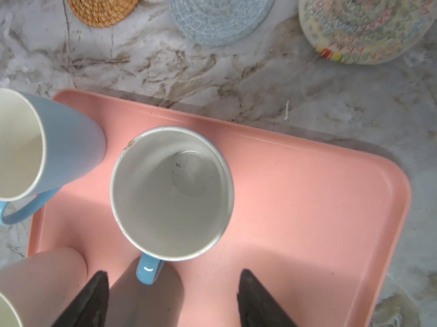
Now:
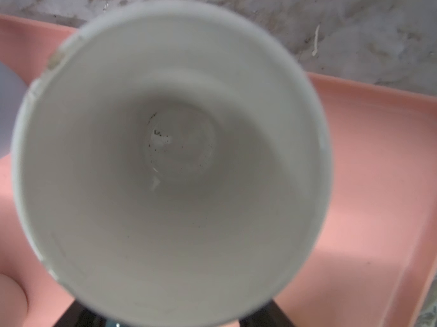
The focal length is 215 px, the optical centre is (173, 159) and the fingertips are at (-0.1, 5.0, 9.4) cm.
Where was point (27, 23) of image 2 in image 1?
[107, 98]
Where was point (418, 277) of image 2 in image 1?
[371, 287]
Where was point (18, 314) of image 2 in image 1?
[81, 273]
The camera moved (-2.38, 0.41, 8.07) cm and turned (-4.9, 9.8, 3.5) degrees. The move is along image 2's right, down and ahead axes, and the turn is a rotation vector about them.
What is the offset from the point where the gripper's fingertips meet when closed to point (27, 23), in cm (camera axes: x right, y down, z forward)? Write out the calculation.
Match in image 1: (107, 98)
Lens distortion: small
With the camera's turn undone = (107, 98) rotated by (4.9, -9.8, -3.5) degrees = (57, 78)
Parallax in y = 78 - 23 = 55 px
Pixels from centre = 78 - 159 = -81 px
Depth = (focal length × move down - pixels from centre × move ahead) / parallax = (215 × 0.41 - (-81) × 8.07) / 55 = (88.15 - (-653.67)) / 55 = 741.82 / 55 = 13.5 cm
Right of the camera ≈ -9.2 cm
Down from the camera ≈ -8.1 cm
Offset = (right, down, depth) - fingertips = (-9.2, -8.1, 13.5) - (-0.1, 5.0, 9.4) = (-9.1, -13.1, 4.1) cm
Is that point where the fingertips would close? no
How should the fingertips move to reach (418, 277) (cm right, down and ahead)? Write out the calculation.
Match in image 1: (371, 287)
Lens distortion: small
With the camera's turn undone = (371, 287) rotated by (4.9, -9.8, -3.5) degrees = (311, 240)
Parallax in x = 311 - 418 = -107 px
Pixels from centre = 311 - 173 = 138 px
Depth = (focal length × move right - pixels from centre × move ahead) / parallax = (215 × (-2.38) - 138 × 8.07) / (-107) = (-511.7 - 1113.66) / (-107) = -1625.36 / (-107) = 15.2 cm
Right of the camera ≈ 17.4 cm
Down from the camera ≈ 7.9 cm
Offset = (right, down, depth) - fingertips = (17.4, 7.9, 15.2) - (-0.1, 5.0, 9.4) = (17.5, 2.9, 5.8) cm
Is that point where the fingertips would close? no
